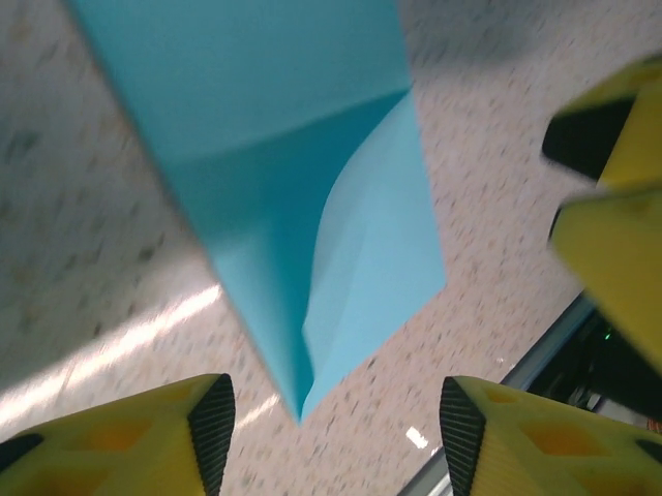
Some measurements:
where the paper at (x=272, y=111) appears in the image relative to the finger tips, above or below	above
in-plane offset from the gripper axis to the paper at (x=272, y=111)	20 millimetres to the left / 54 millimetres up
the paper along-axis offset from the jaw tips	58 millimetres
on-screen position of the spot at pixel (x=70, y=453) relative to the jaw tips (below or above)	below
